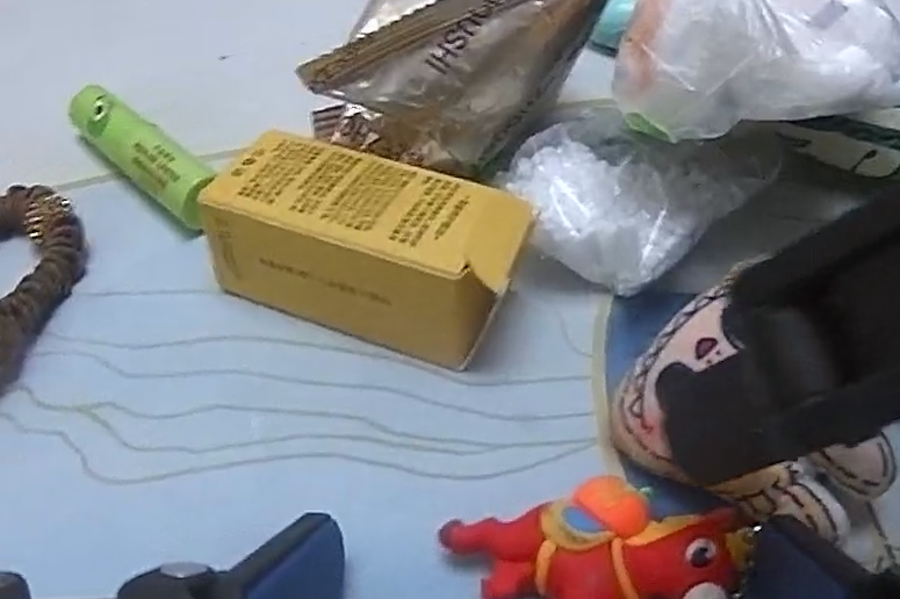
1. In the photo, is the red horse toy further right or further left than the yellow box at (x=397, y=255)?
Right
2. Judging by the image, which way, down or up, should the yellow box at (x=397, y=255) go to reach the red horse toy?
Down
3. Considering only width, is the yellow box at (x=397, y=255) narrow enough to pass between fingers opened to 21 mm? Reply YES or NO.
NO
